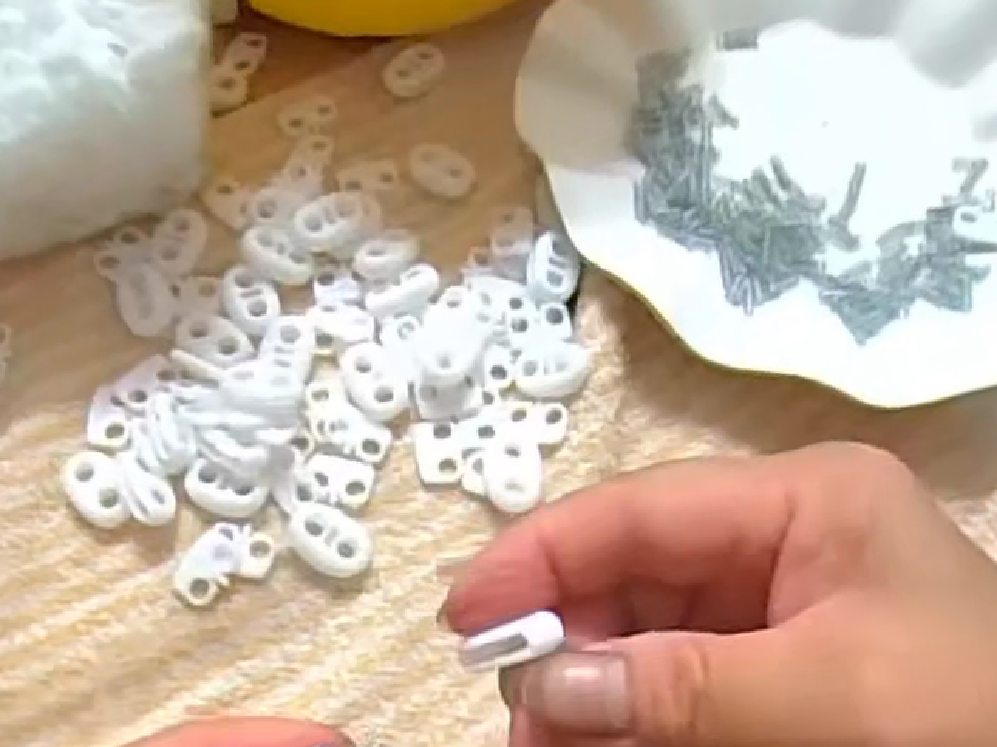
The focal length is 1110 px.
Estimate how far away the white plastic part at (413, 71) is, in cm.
36.1
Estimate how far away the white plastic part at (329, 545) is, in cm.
29.1
